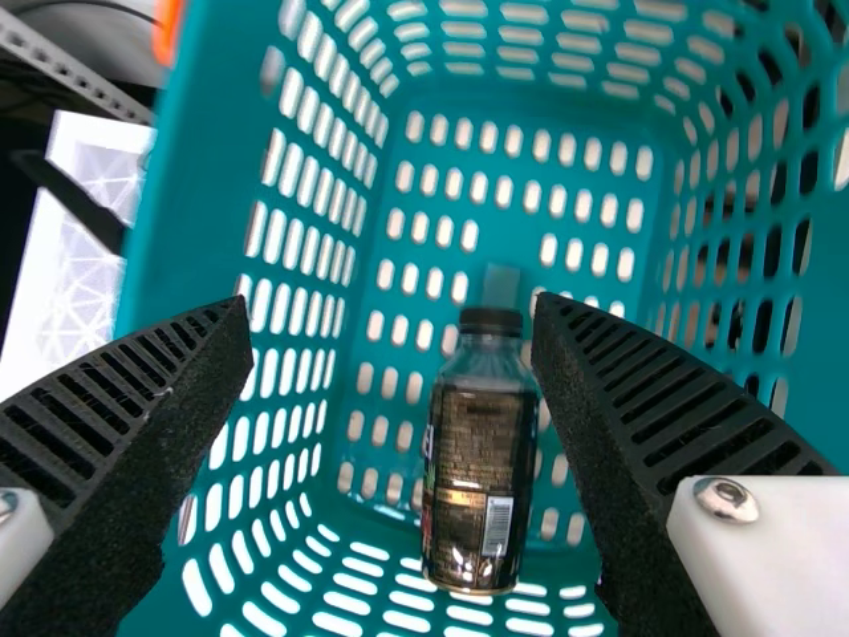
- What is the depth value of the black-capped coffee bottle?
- 11.7 inches
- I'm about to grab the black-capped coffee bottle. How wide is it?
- 2.6 inches
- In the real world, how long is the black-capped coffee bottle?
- 6.5 inches
